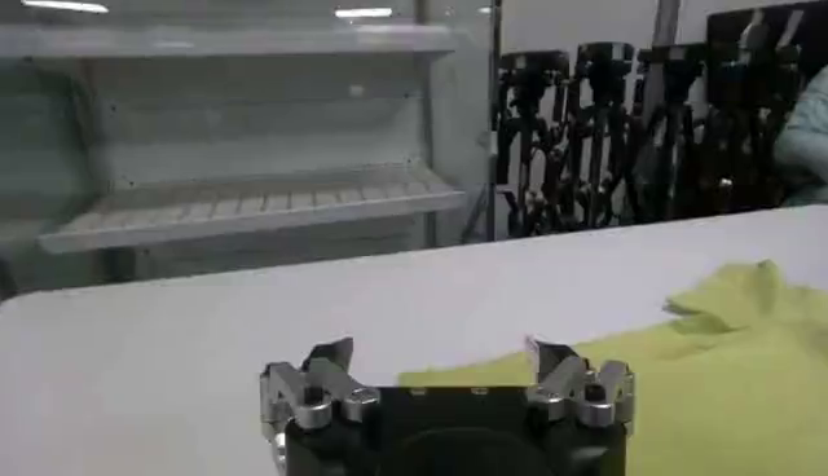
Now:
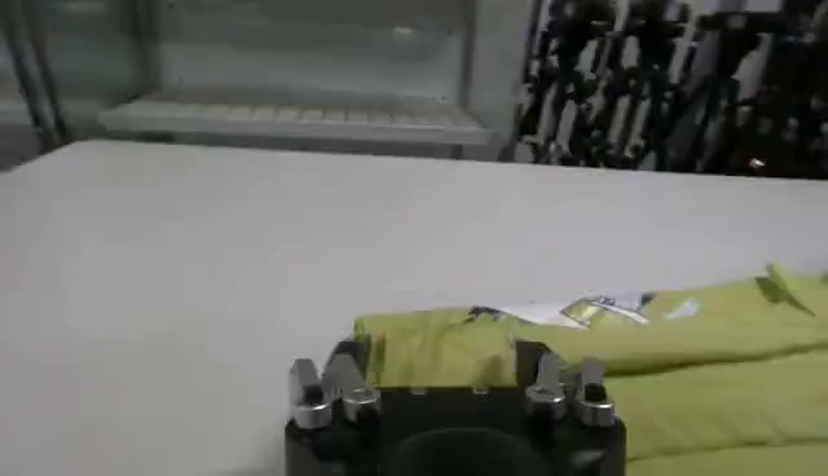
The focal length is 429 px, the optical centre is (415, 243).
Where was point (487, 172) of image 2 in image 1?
[481, 259]
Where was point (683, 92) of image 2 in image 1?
[640, 122]
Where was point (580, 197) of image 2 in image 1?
[588, 275]
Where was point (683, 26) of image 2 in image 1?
[629, 63]
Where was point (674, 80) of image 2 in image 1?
[629, 112]
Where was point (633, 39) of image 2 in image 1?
[585, 81]
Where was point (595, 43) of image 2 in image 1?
[553, 90]
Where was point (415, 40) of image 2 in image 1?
[372, 109]
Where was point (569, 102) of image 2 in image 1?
[537, 151]
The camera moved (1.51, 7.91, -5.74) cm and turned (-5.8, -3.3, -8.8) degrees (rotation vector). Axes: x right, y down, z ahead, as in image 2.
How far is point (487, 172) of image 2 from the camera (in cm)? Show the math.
Match in image 1: (481, 259)
Lens distortion: small
Without the rotation = (481, 259) rotated by (5.8, 3.3, 8.8) degrees = (507, 228)
Shift in y = 228 - 172 = 56 px
Pixels from centre = 228 - 243 = -15 px
Depth = (focal length × move down - pixels from centre × move ahead) / shift = (429 × 7.91 - (-15) × (-5.74)) / 56 = (3393.39 - 86.1) / 56 = 3307.29 / 56 = 59.1 cm
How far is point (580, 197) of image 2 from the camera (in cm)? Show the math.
Match in image 1: (588, 275)
Lens distortion: small
Without the rotation = (588, 275) rotated by (5.8, 3.3, 8.8) degrees = (612, 260)
Shift in y = 260 - 197 = 63 px
Pixels from centre = 260 - 243 = 17 px
Depth = (focal length × move down - pixels from centre × move ahead) / shift = (429 × 7.91 - 17 × (-5.74)) / 63 = (3393.39 - (-97.58)) / 63 = 3490.97 / 63 = 55.4 cm
